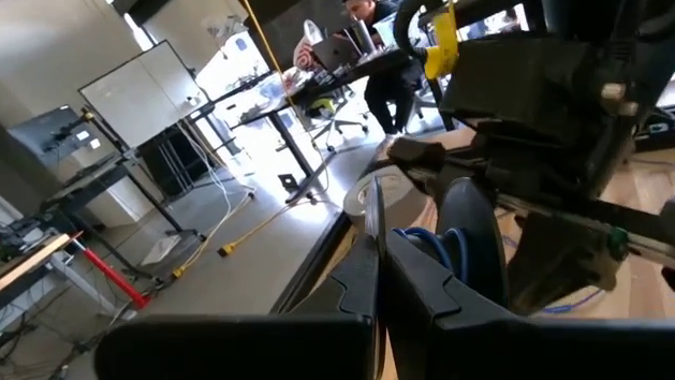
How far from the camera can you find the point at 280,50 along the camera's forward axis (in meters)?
3.662

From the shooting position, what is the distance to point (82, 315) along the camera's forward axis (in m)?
2.902

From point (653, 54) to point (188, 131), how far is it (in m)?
4.687

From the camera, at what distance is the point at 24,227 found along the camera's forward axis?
2750 millimetres

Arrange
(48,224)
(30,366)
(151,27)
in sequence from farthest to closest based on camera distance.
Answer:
(151,27)
(48,224)
(30,366)

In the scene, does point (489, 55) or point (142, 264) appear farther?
point (142, 264)

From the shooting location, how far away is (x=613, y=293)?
31.7 centimetres

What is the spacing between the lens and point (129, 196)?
4063mm

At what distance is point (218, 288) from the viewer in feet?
7.803

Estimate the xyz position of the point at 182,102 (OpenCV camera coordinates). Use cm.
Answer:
(-178.7, -101.1, 402.9)

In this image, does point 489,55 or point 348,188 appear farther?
point 348,188

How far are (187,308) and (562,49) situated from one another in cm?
261.5

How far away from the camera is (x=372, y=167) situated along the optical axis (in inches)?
29.61

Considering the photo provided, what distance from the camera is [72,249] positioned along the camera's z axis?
9.514ft

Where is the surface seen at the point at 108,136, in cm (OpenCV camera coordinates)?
(-197.8, -45.9, 300.9)

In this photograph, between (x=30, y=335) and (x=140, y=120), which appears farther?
(x=140, y=120)

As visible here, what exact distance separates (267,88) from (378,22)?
3.677 ft

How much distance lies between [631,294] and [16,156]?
411.7 centimetres

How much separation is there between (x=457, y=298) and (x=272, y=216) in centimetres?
298.6

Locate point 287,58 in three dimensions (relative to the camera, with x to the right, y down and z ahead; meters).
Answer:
(-0.530, -1.381, 3.658)

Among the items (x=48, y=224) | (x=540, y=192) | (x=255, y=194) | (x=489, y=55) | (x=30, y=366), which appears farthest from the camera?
(x=255, y=194)

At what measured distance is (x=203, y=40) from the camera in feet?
13.386

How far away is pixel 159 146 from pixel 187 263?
1.900 m
